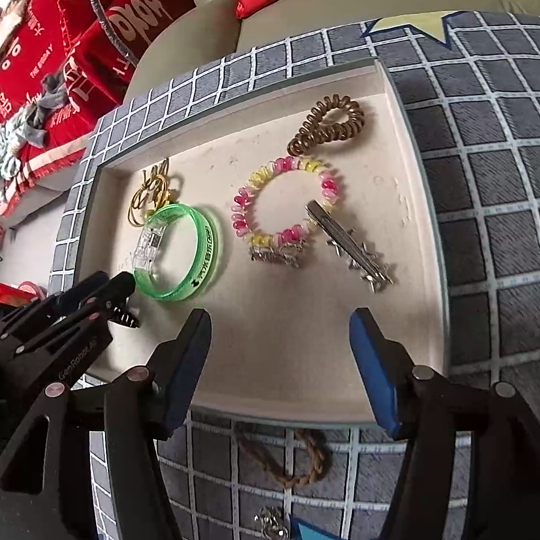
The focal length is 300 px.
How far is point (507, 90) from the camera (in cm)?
15.2
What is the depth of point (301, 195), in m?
0.194
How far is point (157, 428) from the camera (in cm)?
6.1
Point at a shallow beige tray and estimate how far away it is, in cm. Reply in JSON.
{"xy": [280, 357], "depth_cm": 16.8}
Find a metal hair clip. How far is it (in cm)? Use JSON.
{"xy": [363, 260], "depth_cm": 16.1}
